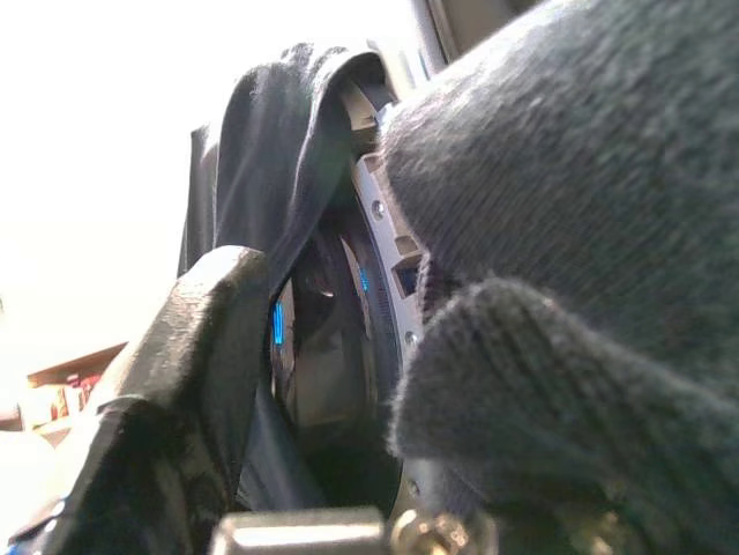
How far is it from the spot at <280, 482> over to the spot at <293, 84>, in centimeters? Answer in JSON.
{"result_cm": 26.8}

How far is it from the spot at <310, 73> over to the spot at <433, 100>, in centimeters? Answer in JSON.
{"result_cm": 28.3}

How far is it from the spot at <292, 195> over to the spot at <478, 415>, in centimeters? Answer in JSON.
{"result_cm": 27.7}

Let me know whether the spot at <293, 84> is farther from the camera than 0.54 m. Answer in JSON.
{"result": false}

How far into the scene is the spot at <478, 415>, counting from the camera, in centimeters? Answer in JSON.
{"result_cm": 5.9}

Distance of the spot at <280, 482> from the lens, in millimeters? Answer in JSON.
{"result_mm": 295}

